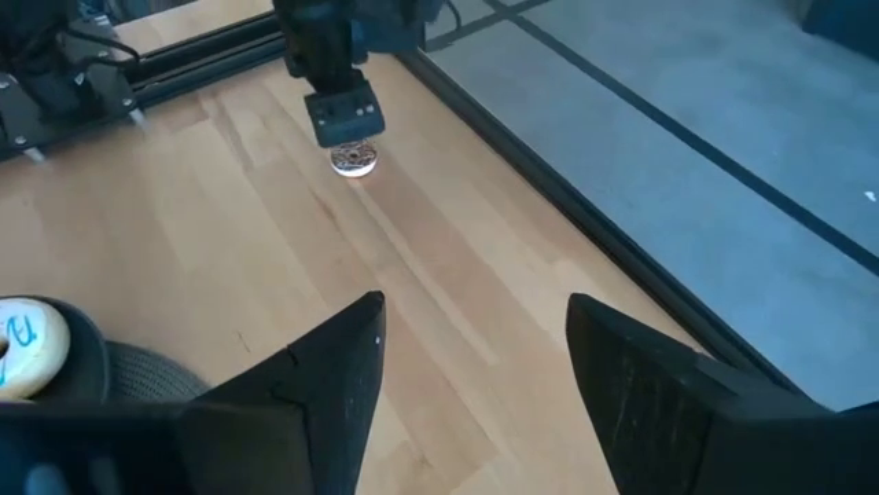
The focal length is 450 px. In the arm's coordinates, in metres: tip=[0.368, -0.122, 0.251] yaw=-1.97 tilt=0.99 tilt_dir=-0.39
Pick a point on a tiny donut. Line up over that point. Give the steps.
Tiny donut: at (35, 332)
Going straight down, the gripper lands at: (458, 482)
Gap right in the picture ≈ -0.319 m
Gap up in the picture ≈ 0.091 m
Picture right, in the arm's axes = (cos(yaw), sin(yaw)) = (cos(-1.97), sin(-1.97)) = (-0.389, -0.921)
Picture up, in the arm's axes = (-sin(yaw), cos(yaw)) = (0.921, -0.389)
Move = gap right × picture right + gap up × picture up = -0.319 × (-0.389, -0.921) + 0.091 × (0.921, -0.389) = (0.208, 0.258) m
Target = tip + move = (0.368, -0.122) + (0.208, 0.258) = (0.576, 0.136) m
Length of the move = √(0.208² + 0.258²) = 0.331 m
Already lined up (within 0.02 m)? 0.331 ≥ 0.02, so no
